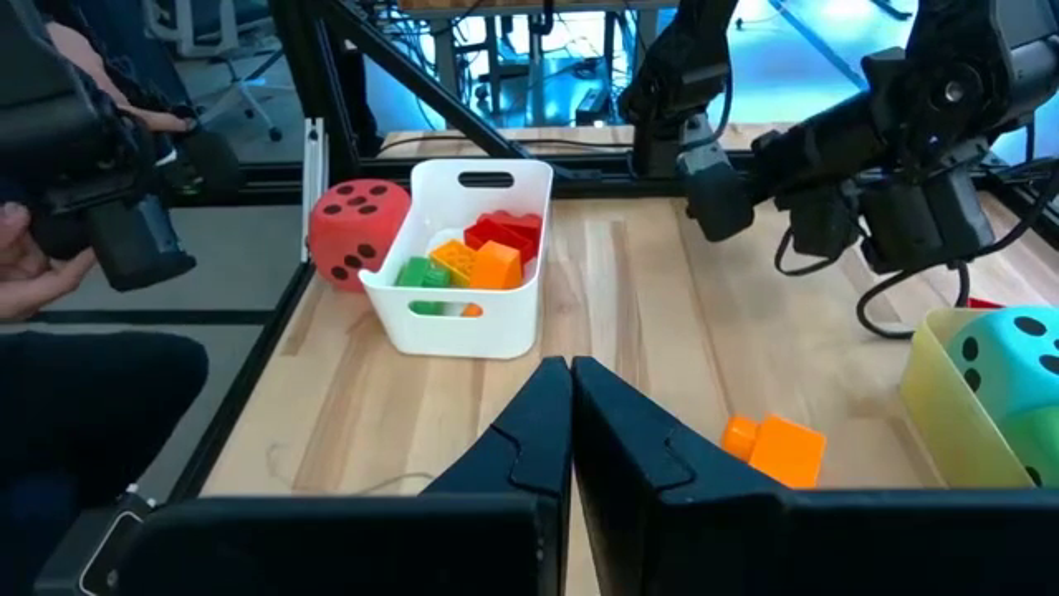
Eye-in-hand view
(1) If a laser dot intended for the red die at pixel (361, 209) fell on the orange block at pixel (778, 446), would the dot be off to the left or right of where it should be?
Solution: Right
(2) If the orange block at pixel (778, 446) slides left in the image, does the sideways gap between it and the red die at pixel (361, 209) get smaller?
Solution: Yes
